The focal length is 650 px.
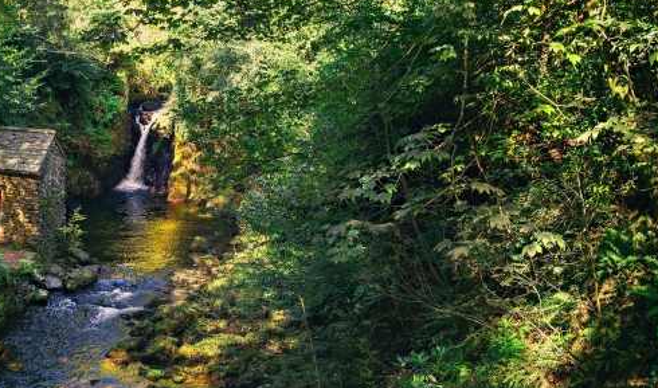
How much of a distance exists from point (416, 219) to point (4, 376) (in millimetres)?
8835

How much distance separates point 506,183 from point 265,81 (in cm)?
287

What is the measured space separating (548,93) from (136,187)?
88.2ft

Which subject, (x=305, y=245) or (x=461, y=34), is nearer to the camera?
(x=461, y=34)

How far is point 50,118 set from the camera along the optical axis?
24.9 metres

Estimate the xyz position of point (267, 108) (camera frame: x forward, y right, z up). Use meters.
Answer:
(7.00, -0.67, 0.92)

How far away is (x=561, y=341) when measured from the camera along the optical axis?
5.88 meters

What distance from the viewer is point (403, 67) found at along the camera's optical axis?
756cm

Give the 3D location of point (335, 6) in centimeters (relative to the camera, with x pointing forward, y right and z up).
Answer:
(732, 4, 207)

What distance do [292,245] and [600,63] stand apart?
14.8 ft

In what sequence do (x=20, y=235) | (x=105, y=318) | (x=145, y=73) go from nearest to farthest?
(x=105, y=318) → (x=20, y=235) → (x=145, y=73)

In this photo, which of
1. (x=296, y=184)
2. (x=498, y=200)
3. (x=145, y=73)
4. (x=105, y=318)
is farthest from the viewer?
(x=145, y=73)

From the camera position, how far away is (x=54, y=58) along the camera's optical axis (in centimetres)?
2507

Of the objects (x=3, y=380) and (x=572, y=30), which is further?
(x=3, y=380)

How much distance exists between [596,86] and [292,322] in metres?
6.01

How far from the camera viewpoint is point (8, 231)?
17.6m

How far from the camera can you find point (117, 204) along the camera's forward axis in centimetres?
2657

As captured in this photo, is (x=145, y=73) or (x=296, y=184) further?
(x=145, y=73)

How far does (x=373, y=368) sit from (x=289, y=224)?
2.33 m

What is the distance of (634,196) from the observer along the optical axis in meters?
6.64

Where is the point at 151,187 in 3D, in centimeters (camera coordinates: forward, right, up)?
(3048, -861, 34)

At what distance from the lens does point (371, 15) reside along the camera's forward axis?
725 cm

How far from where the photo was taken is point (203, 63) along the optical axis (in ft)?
79.4
